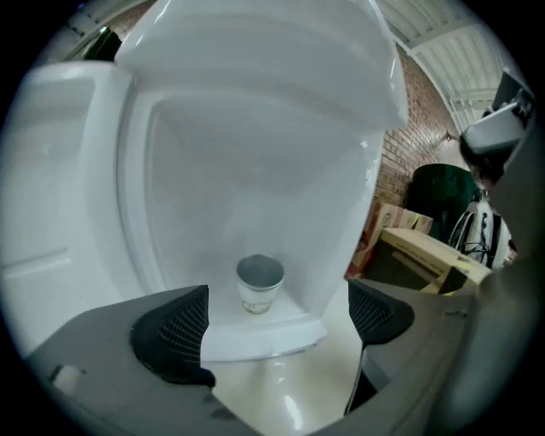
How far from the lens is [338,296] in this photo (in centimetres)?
34.7

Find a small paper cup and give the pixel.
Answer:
(258, 286)

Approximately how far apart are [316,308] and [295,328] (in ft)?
0.269

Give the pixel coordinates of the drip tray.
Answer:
(280, 333)

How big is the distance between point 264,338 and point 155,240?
0.916 feet

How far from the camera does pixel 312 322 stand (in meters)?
0.260

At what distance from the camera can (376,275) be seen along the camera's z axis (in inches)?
13.51

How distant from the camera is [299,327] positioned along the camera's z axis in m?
0.240

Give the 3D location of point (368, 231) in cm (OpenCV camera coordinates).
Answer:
(30.3, 3.9, 35.6)

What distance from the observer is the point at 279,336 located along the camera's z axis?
0.210 meters

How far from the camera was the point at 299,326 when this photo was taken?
24.2cm

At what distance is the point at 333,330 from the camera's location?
0.794ft

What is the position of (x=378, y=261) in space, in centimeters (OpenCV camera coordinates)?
(34.8, 14.2, 34.5)

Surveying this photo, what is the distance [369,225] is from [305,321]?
13.28 inches

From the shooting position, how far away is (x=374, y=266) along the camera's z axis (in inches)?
14.12
